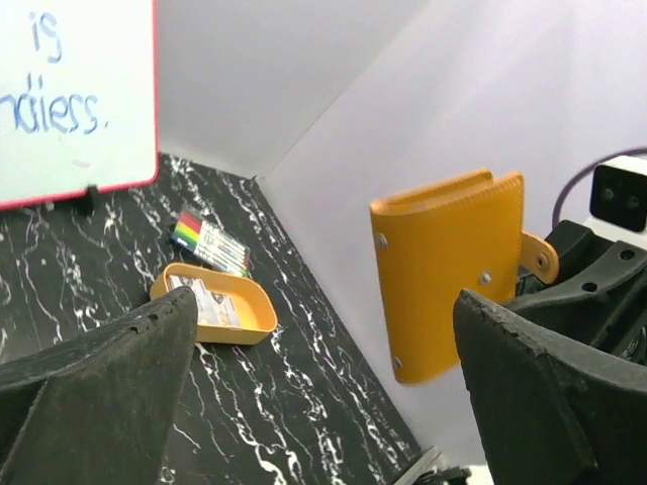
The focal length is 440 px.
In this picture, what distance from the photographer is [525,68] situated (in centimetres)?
80.2

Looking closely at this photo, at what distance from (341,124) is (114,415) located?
980 mm

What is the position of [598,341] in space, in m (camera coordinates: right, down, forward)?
(0.166, 0.059, 0.257)

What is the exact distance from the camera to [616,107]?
712mm

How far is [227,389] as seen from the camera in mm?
568

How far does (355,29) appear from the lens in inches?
35.22

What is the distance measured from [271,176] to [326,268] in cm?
29.4

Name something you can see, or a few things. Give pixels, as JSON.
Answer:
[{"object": "orange tray", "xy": [255, 323]}]

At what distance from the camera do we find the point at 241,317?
67.5cm

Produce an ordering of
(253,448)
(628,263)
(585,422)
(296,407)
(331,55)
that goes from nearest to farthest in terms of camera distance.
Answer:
(585,422)
(628,263)
(253,448)
(296,407)
(331,55)

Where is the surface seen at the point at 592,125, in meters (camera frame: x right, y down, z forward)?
(0.459, -0.199, 0.731)

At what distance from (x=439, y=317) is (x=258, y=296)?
50.7cm

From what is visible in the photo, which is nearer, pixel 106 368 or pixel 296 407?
pixel 106 368

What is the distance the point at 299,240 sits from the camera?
1.03 metres

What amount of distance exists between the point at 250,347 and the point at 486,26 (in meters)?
0.75

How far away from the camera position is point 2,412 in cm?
6.2

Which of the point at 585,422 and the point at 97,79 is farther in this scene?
the point at 97,79

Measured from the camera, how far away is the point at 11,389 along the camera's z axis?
66mm
